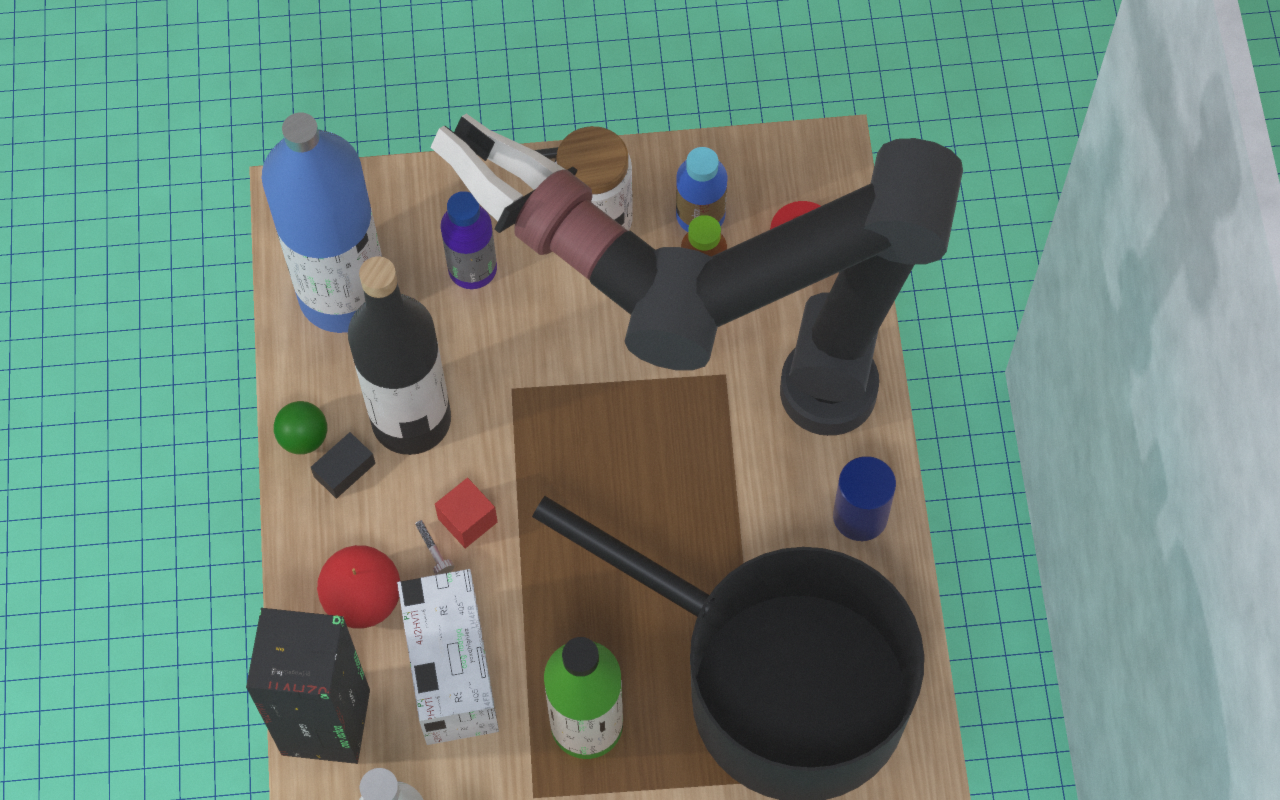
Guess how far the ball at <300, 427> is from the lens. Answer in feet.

around 7.3 ft

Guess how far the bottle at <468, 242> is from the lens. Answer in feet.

around 7.4 ft

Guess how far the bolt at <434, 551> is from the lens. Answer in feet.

around 7.3 ft

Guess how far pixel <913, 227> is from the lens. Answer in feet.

around 6.2 ft

